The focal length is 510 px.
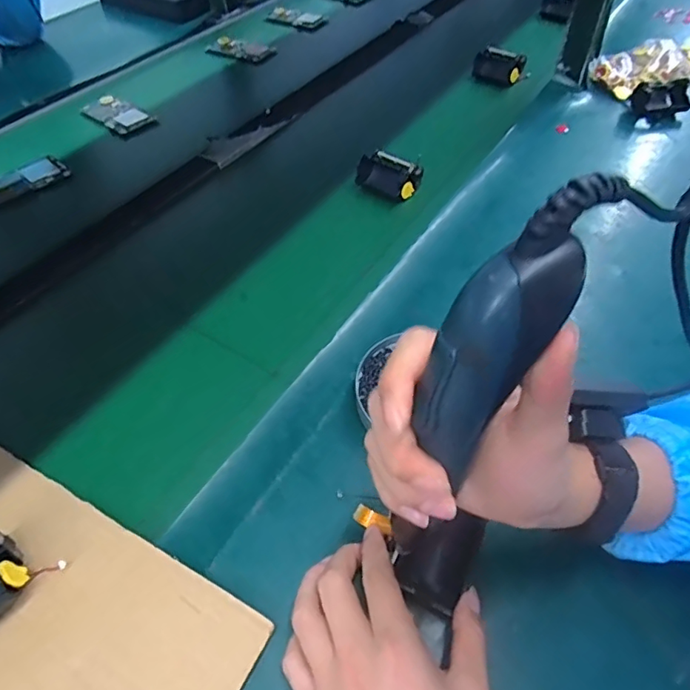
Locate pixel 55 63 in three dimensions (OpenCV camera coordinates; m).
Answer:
(-0.589, -0.574, 1.046)

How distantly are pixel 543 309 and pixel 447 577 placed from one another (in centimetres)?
22.6

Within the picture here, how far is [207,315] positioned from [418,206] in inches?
11.20

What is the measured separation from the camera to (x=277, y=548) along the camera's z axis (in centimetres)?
36.2

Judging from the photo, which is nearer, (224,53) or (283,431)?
(283,431)

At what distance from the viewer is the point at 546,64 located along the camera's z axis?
0.804 meters

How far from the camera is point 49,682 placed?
30.9cm

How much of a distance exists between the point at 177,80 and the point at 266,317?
0.591 meters

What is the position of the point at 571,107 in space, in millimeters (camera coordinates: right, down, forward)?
(342, -359, 777)

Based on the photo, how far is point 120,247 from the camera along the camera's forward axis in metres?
0.575

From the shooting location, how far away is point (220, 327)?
50.5cm

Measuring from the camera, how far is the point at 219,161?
2.264 feet

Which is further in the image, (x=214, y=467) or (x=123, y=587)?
(x=214, y=467)

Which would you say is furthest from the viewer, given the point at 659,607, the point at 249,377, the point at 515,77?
the point at 515,77

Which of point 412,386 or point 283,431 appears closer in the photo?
point 412,386

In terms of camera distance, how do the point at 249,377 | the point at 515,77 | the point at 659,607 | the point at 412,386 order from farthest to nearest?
the point at 515,77, the point at 249,377, the point at 659,607, the point at 412,386

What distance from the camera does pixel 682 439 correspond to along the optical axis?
12.37 inches

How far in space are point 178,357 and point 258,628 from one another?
0.249 m

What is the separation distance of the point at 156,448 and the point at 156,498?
0.045m

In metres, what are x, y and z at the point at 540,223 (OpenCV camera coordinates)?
(0.067, -0.042, 0.175)

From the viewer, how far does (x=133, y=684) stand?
30.4 cm

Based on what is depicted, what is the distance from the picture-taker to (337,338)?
0.476m

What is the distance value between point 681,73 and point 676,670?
85.8cm
